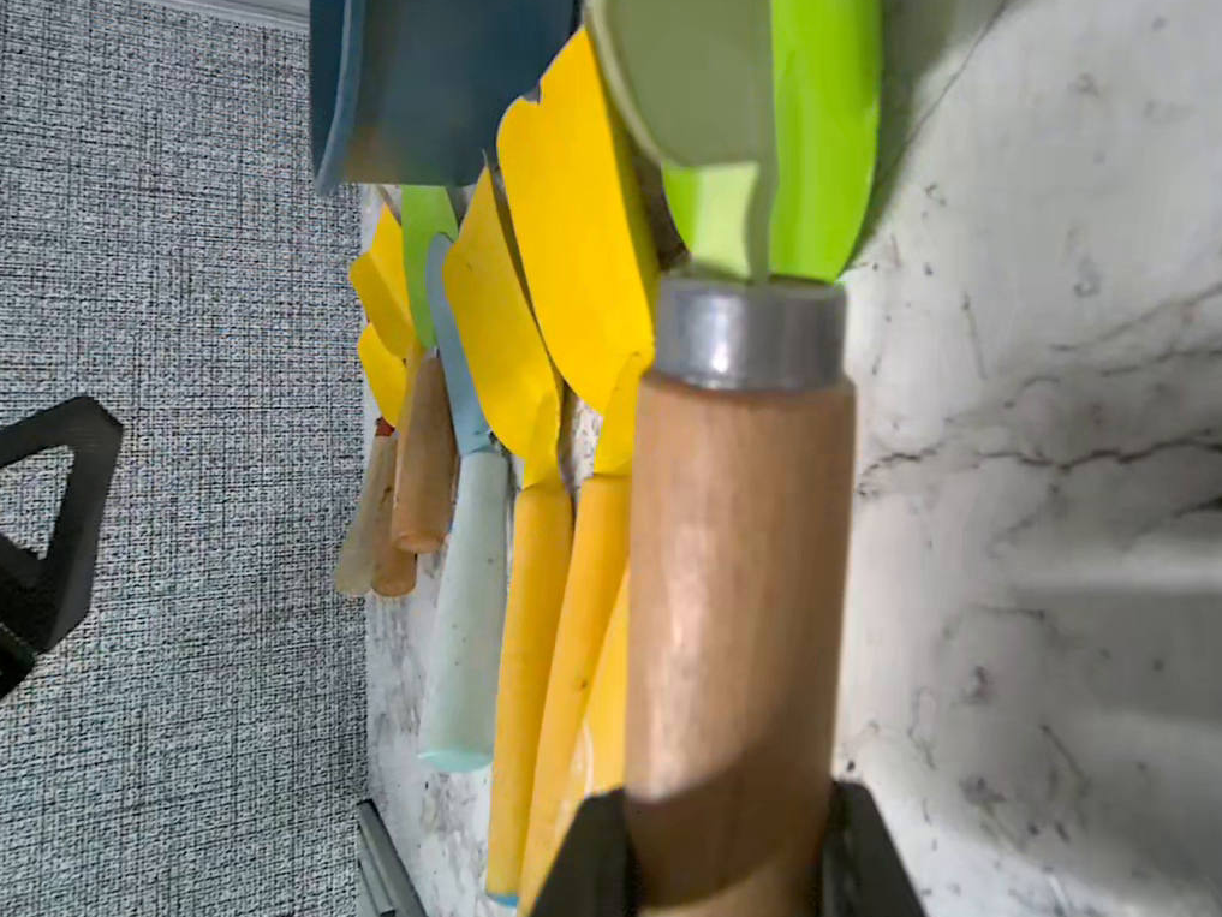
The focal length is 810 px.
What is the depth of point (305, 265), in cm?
82.2
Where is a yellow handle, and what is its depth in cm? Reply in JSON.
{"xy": [543, 508], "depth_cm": 24.8}
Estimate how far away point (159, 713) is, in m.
0.69
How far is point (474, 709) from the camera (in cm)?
26.5
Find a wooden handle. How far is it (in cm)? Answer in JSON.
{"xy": [743, 458], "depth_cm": 7.1}
